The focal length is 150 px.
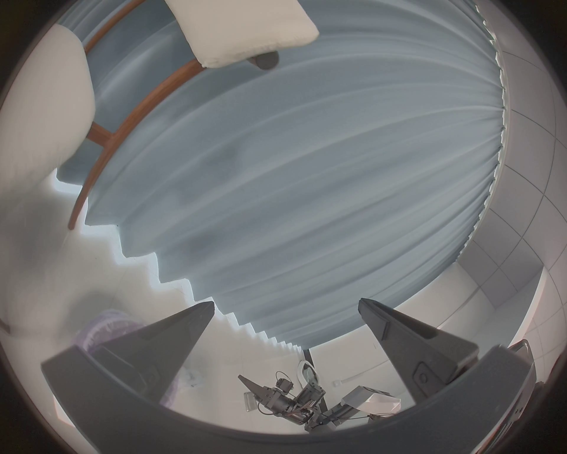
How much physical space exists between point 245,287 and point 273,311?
0.325m

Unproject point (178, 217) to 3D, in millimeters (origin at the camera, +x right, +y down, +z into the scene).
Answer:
(-296, -29, 382)

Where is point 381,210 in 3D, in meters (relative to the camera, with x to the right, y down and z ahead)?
(0.431, -0.075, 0.599)

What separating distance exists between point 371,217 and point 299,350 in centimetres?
190.8

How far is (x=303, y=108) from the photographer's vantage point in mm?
329

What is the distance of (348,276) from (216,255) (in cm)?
70.1

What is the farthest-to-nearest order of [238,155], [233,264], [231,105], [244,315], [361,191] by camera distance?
[244,315], [233,264], [361,191], [238,155], [231,105]

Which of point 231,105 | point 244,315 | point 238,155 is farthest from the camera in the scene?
point 244,315

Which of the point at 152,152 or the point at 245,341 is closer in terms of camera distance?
the point at 152,152

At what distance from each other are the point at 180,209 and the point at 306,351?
2.234 metres

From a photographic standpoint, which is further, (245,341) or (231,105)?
(245,341)

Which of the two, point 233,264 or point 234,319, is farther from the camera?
point 234,319

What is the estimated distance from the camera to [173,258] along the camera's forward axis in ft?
1.704

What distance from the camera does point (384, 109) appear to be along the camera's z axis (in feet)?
1.044

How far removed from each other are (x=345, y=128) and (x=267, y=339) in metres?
1.520

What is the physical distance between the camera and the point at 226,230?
51.4 cm

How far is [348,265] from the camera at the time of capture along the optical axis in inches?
29.76

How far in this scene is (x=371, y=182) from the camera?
1.548 ft

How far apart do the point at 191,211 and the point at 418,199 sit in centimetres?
94.3

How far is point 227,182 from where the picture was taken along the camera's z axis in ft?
1.202

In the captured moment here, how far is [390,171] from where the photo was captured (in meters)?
0.460

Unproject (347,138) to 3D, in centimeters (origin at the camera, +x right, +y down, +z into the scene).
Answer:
(17.0, -23.7, 35.2)

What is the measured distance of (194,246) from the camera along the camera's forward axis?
0.516m
